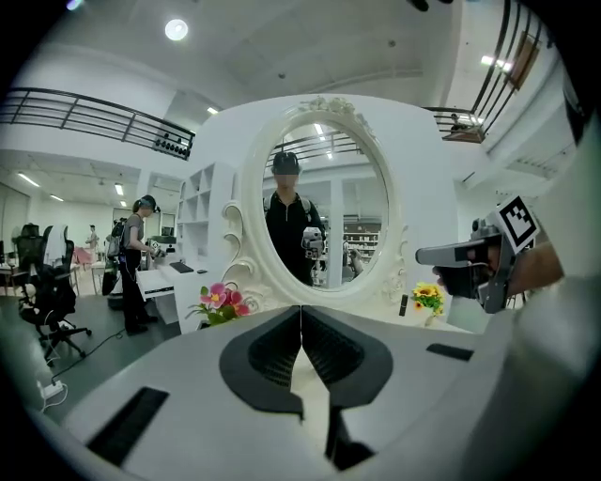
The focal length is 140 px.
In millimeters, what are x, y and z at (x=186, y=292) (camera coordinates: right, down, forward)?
(-1020, 479, 1017)

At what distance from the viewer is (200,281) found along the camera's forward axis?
1.139 m

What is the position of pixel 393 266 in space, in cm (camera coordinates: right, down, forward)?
(34.2, 10.1, 46.4)

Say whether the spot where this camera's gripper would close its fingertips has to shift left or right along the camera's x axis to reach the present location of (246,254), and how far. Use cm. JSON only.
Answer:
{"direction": "left", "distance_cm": 12.9}

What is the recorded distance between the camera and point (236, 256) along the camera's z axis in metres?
0.299

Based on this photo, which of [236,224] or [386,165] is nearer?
[236,224]

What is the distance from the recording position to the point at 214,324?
19.3cm

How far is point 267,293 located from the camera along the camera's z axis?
0.318 meters

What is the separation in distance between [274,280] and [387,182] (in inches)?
20.44

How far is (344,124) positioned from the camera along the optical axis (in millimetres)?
420

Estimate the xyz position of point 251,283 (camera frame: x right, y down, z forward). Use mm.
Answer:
(-114, 102, 308)

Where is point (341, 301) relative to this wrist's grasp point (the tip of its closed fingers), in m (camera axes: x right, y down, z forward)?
(0.107, 0.125, 0.269)

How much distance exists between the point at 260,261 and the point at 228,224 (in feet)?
0.363

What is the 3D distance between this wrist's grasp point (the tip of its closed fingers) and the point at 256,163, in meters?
0.326

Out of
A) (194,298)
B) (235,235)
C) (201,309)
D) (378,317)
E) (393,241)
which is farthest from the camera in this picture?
(194,298)

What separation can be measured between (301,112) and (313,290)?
0.514 metres

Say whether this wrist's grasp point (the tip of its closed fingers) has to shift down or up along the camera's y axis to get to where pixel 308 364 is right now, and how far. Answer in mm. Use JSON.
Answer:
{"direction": "down", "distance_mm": 205}

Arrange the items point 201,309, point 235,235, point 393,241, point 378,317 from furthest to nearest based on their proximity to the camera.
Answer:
1. point 393,241
2. point 378,317
3. point 235,235
4. point 201,309

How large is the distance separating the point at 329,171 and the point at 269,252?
3.323 metres

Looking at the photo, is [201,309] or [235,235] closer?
[201,309]

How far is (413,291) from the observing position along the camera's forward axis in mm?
484

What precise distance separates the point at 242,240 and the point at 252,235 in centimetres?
2.4

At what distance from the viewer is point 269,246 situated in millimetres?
316

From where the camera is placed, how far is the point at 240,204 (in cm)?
29.1

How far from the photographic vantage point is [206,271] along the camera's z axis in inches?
47.61

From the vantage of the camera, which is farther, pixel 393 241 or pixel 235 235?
pixel 393 241

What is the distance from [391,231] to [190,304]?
61.75 inches
